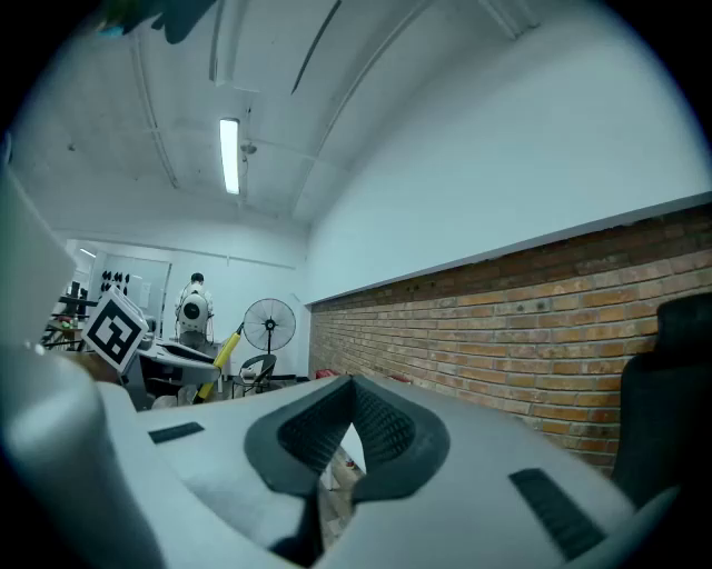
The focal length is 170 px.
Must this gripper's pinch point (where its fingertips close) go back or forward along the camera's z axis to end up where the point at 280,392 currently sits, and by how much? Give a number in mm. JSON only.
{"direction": "back", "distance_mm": 25}

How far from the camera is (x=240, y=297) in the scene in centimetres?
244.2

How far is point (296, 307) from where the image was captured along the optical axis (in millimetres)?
2843

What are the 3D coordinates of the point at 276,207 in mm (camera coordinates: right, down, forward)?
(-1495, -1511, 2808)

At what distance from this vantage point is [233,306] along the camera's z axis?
7.739 feet

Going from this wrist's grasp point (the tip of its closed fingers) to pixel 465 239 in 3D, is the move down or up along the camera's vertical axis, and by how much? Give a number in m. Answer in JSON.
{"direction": "up", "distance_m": 0.261}

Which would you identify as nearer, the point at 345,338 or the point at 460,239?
the point at 460,239

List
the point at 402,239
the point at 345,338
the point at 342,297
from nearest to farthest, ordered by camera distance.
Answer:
the point at 402,239 → the point at 345,338 → the point at 342,297

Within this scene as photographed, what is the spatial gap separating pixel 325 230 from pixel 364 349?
171.6 centimetres

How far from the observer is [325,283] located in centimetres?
201.2

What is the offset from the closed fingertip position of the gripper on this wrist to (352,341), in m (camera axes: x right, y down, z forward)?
(-0.032, 0.469, 1.468)

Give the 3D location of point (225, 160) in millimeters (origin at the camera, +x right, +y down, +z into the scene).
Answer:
(-1456, -1417, 1318)

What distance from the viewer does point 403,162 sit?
3.409 ft

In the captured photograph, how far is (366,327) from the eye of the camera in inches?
55.78

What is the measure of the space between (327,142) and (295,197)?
4.041 feet

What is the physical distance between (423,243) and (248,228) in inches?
119.58

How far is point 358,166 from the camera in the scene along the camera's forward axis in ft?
5.519

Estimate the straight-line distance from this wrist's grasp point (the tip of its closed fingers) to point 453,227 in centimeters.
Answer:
81.7

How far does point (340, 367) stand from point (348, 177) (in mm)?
2246

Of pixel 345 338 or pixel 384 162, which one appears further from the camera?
pixel 345 338

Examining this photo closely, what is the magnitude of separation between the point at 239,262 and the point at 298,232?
1.217 metres

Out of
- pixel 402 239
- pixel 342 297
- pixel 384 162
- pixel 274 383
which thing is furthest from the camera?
pixel 274 383

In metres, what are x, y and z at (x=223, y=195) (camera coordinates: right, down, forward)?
(-2.401, -1.675, 2.339)

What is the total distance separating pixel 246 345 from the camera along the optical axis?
2398 millimetres

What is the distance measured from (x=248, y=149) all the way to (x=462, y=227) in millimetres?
2126

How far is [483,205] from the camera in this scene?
56.7 cm

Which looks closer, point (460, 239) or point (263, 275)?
point (460, 239)
